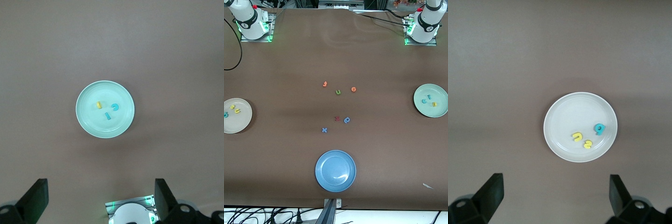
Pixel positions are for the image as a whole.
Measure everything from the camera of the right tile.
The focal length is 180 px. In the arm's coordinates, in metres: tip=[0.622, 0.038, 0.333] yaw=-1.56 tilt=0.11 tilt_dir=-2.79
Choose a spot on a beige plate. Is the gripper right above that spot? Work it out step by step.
Beige plate: pixel (569, 117)
Going straight down, the gripper lands at: (560, 109)
Offset right in the image ≈ 0.024 m
Offset up in the image ≈ -0.023 m
Image right, in the arm's axes = (cos(yaw), sin(yaw)) = (cos(-1.56), sin(-1.56)) = (0.011, -1.000)
Image up, in the arm's axes = (-sin(yaw), cos(yaw)) = (1.000, 0.011)
Move = offset right * image right + offset up * image up = 0.024 * (0.011, -1.000) + (-0.023) * (1.000, 0.011) = (-0.023, -0.024) m
New position = tip + move = (0.622, 0.038) + (-0.023, -0.024) = (0.599, 0.014) m
Distance to move = sqrt((-0.023)^2 + (-0.024)^2) = 0.033 m
Lined up (within 0.02 m)? 0.033 >= 0.02, so no
